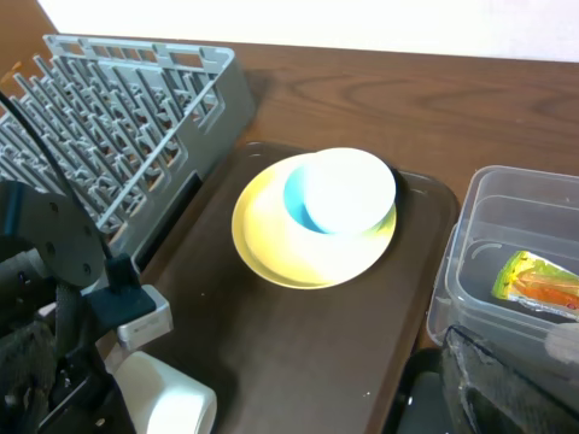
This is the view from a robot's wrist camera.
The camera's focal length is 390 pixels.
Operator check: the brown tray at <298, 353> left or right of TCP?

Right.

Whether the snack wrapper at <537, 283> is to the gripper's right.

Yes.

tcp to the brown tray at <298, 353> along the approach axis, how far
I need it in cm.

21.9 cm.

Measured only along the gripper's pointing direction, how far away from the fingertips is the snack wrapper at <537, 283>? I need it in cm.

21.0 cm.

